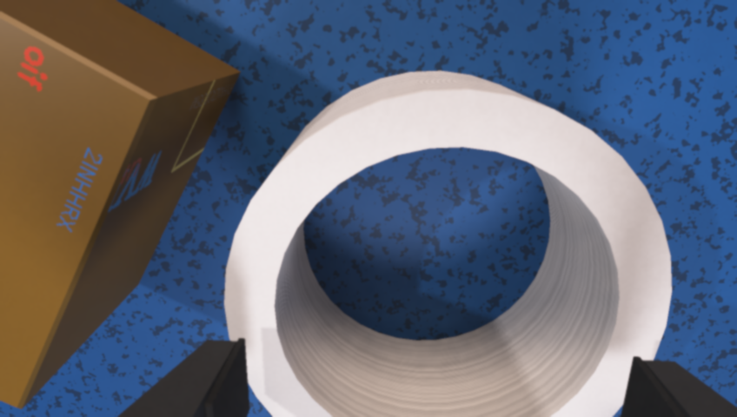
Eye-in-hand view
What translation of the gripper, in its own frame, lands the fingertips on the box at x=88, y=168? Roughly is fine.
64 millimetres to the left, 46 millimetres up, 3 millimetres back
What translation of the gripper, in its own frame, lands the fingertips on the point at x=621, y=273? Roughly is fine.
40 millimetres to the right, 20 millimetres up, 13 millimetres forward
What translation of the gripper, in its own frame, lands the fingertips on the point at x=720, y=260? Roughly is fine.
93 millimetres to the right, 2 millimetres up, 63 millimetres forward
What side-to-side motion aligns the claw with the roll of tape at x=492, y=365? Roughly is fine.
21 millimetres to the right
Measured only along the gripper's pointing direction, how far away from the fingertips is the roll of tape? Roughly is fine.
about 40 millimetres
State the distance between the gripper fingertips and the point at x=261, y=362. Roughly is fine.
about 40 millimetres
